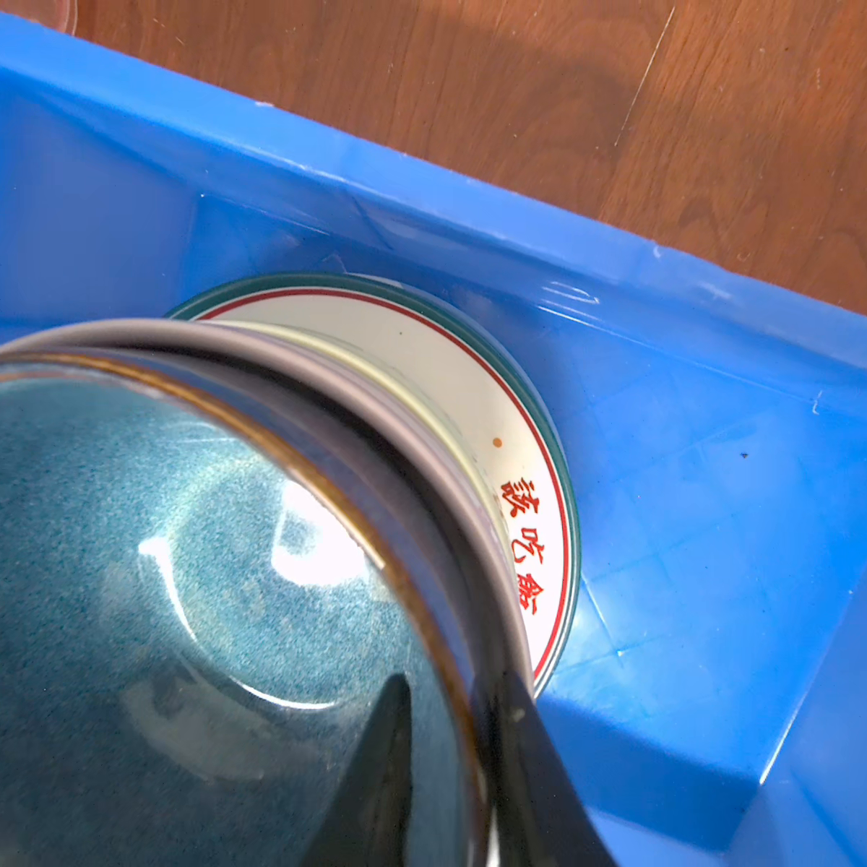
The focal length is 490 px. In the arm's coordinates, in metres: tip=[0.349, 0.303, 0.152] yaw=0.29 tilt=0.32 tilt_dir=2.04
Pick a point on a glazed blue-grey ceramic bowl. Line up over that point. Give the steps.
Glazed blue-grey ceramic bowl: pixel (149, 603)
Where the gripper would land: (445, 700)
Gap right in the image ≈ -0.089 m
Gap up in the image ≈ -0.006 m (measured parallel to the ground, though from here the point appears above the landing spot)
Image right, in the arm's axes = (cos(yaw), sin(yaw)) = (cos(0.29), sin(0.29)) = (0.958, 0.286)
Image up, in the arm's axes = (-sin(yaw), cos(yaw)) = (-0.286, 0.958)
Move = gap right * image right + gap up * image up = -0.089 * (0.958, 0.286) + (-0.006) * (-0.286, 0.958) = (-0.084, -0.031) m
Target = tip + move = (0.349, 0.303) + (-0.084, -0.031) = (0.265, 0.272) m
Distance to move = sqrt((-0.084)^2 + (-0.031)^2) = 0.090 m
Lined up before moving (within 0.02 m)? 0.090 >= 0.02, so no
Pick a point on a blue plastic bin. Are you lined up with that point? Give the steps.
Blue plastic bin: pixel (866, 670)
Where the gripper would land: (445, 700)
Gap right in the image ≈ 0.174 m
Gap up in the image ≈ -0.065 m (measured parallel to the ground, though from here the point appears above the landing spot)
Image right, in the arm's axes = (cos(yaw), sin(yaw)) = (cos(0.29), sin(0.29)) = (0.958, 0.286)
Image up, in the arm's axes = (-sin(yaw), cos(yaw)) = (-0.286, 0.958)
Move = gap right * image right + gap up * image up = 0.174 * (0.958, 0.286) + (-0.065) * (-0.286, 0.958) = (0.185, -0.013) m
Target = tip + move = (0.349, 0.303) + (0.185, -0.013) = (0.534, 0.290) m
Distance to move = sqrt(0.185^2 + (-0.013)^2) = 0.185 m
Lined up (within 0.02 m)? 0.185 >= 0.02, so no
